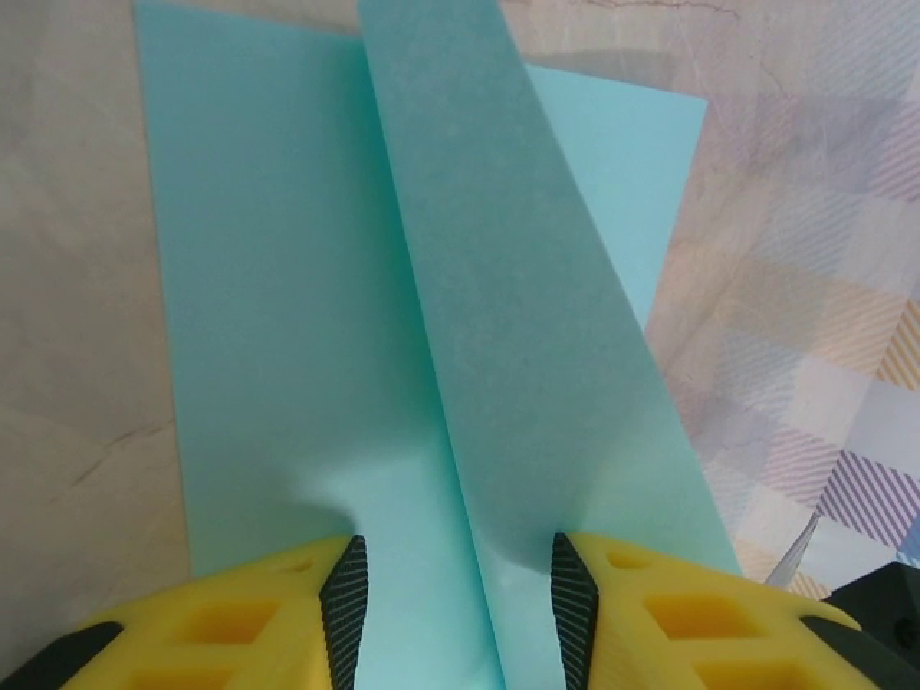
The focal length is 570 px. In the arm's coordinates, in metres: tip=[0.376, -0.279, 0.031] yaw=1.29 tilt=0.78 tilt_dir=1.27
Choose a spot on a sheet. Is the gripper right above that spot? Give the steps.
Sheet: pixel (273, 316)
Spot straight below the gripper: (409, 523)
Offset right in the picture ≈ -0.018 m
Offset up in the picture ≈ 0.046 m
Picture right, in the arm's axes = (cos(yaw), sin(yaw)) = (cos(1.29), sin(1.29)) = (0.277, 0.961)
Picture up, in the arm's axes = (-sin(yaw), cos(yaw)) = (-0.961, 0.277)
Move = offset right · picture right + offset up · picture up = -0.018 · (0.277, 0.961) + 0.046 · (-0.961, 0.277) = (-0.049, -0.005) m
Target = tip + move = (0.376, -0.279) + (-0.049, -0.005) = (0.327, -0.284) m
Length of the move = √((-0.049)² + (-0.005)²) = 0.049 m
Lined up (within 0.02 m)? 0.049 ≥ 0.02, so no
